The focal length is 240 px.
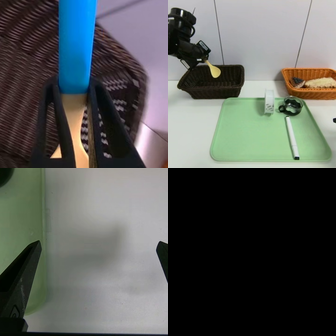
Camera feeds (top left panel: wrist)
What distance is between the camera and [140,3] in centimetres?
22.9

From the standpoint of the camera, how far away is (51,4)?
9.51 inches

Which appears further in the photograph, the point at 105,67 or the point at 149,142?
the point at 149,142

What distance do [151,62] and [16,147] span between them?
0.653 feet

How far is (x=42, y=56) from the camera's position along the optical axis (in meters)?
0.324

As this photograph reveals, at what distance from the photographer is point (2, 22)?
0.273 metres

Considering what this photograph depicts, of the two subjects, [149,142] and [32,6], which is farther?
[149,142]

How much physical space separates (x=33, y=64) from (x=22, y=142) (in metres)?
0.105

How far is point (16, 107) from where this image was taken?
0.979 ft

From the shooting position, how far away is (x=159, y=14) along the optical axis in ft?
0.766

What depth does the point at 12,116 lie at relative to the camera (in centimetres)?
29.3

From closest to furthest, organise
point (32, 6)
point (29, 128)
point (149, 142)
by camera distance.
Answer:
point (32, 6) < point (29, 128) < point (149, 142)

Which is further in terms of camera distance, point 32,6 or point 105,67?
point 105,67

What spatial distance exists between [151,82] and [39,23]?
17.5 cm

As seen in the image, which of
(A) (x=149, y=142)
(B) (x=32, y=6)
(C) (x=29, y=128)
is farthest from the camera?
(A) (x=149, y=142)

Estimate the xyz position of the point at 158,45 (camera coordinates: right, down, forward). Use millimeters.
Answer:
(80, -42, 274)

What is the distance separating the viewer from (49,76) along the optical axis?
33.8cm

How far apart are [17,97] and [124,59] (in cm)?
14.2

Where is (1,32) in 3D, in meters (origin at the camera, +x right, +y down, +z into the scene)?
(-0.103, -0.064, 0.286)

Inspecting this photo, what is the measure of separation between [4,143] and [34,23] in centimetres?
15.0

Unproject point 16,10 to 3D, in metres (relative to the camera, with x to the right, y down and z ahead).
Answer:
(-0.075, -0.082, 0.257)

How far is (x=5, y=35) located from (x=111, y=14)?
13.2 cm

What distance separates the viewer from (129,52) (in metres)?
0.300
